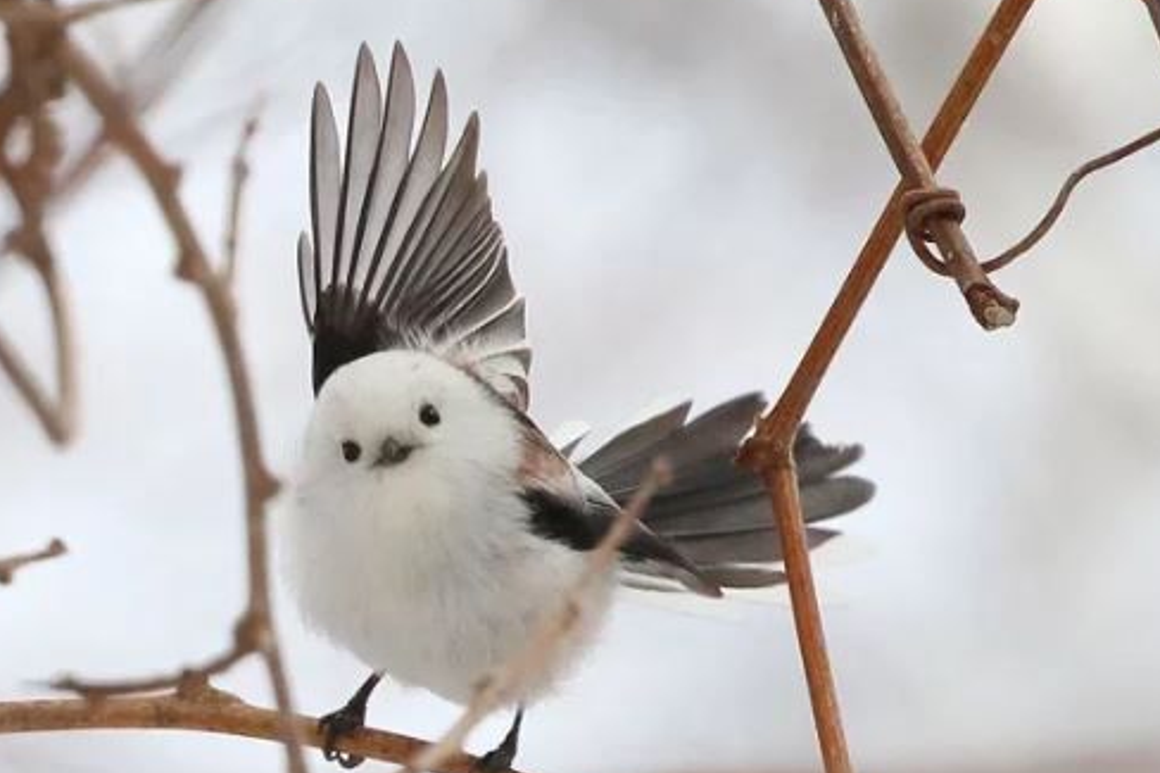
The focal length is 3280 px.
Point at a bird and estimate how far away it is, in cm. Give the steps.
Location: (469, 450)
Opposite edges: (312, 101), (590, 643)
Apparent span = √((590 − 312)² + (643 − 101)²) = 609 px
Physical span ≈ 9.2 cm
Distance from the camera = focal length × physical span ÷ apparent span = 3280 × 9.2 ÷ 609 = 49.6 cm
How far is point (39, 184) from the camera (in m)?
0.341
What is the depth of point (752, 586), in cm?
53.3
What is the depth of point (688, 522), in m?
0.534
